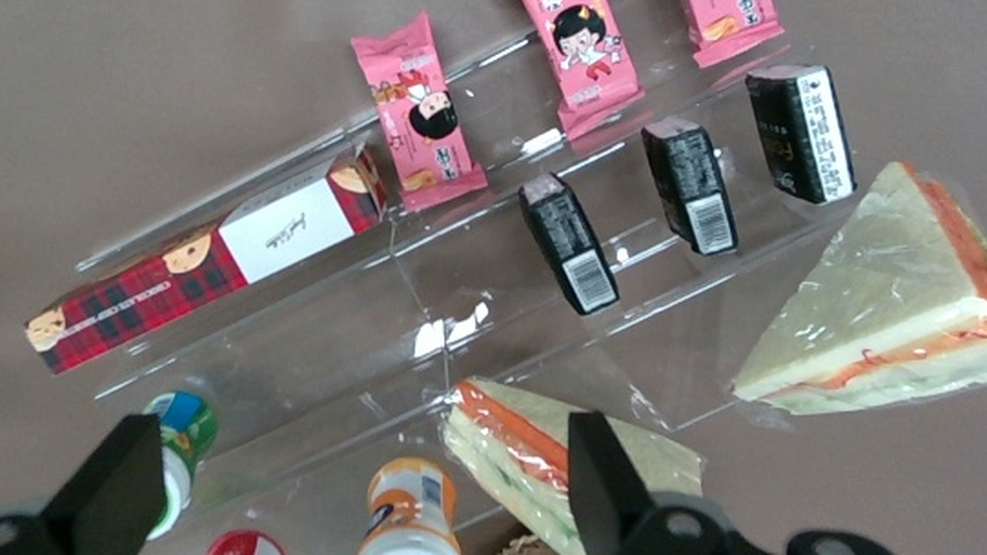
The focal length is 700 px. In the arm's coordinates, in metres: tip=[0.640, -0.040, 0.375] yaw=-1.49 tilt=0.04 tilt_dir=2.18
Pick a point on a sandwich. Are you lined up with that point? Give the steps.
Sandwich: pixel (882, 299)
Where the gripper would land: (421, 187)
Gap right in the picture ≈ 0.216 m
Gap up in the picture ≈ -0.032 m
Picture right, in the arm's axes = (cos(yaw), sin(yaw)) = (cos(-1.49), sin(-1.49)) = (0.081, -0.997)
Picture up, in the arm's axes = (-sin(yaw), cos(yaw)) = (0.997, 0.081)
Move = gap right × picture right + gap up × picture up = 0.216 × (0.081, -0.997) + (-0.032) × (0.997, 0.081) = (-0.014, -0.218) m
New position = tip + move = (0.640, -0.040) + (-0.014, -0.218) = (0.626, -0.258) m
Length of the move = √((-0.014)² + (-0.218)²) = 0.218 m
Lined up (within 0.02 m)? 0.218 ≥ 0.02, so no
